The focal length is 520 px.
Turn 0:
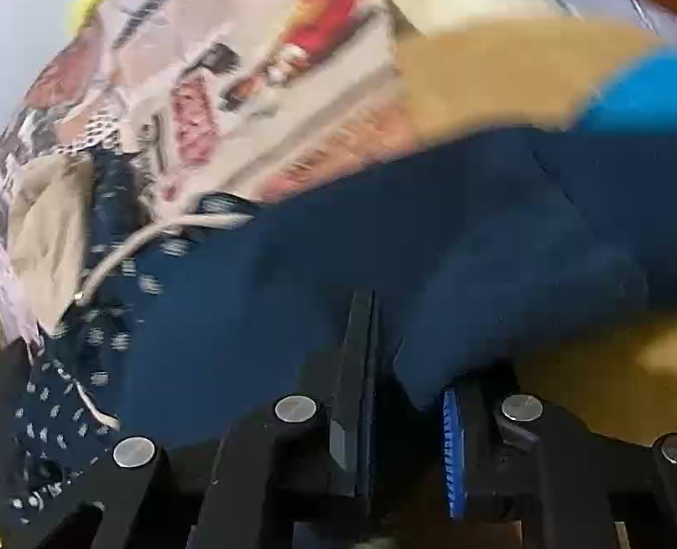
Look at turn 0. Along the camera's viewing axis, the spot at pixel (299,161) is 23.4 cm out.
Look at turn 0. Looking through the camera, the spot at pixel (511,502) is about 6.8 cm away.
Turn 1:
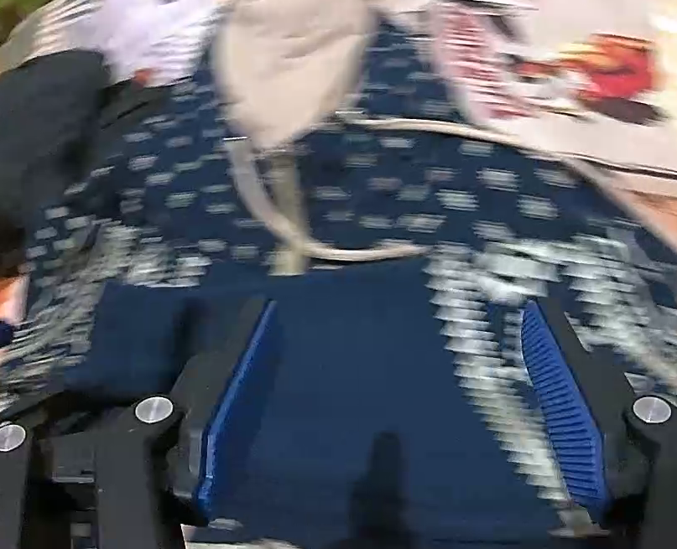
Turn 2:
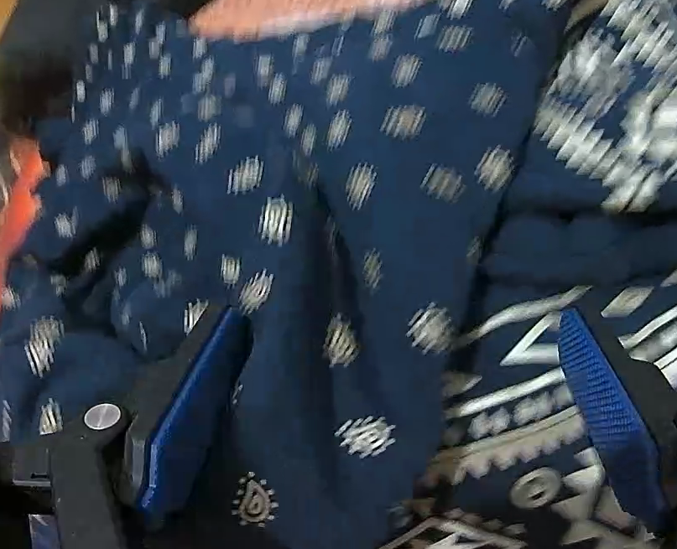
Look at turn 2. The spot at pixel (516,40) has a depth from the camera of 17.9 cm.
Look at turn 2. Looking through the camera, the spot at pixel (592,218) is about 14.5 cm away.
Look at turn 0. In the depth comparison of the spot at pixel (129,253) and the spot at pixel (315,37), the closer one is the spot at pixel (129,253).
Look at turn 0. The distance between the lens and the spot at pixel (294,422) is 8.0 cm.
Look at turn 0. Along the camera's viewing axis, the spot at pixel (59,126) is 62.6 cm out.
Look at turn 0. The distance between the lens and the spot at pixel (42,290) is 39.3 cm.
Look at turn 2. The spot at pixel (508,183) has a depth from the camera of 15.6 cm.
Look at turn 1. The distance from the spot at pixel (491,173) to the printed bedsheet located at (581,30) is 32.8 cm.
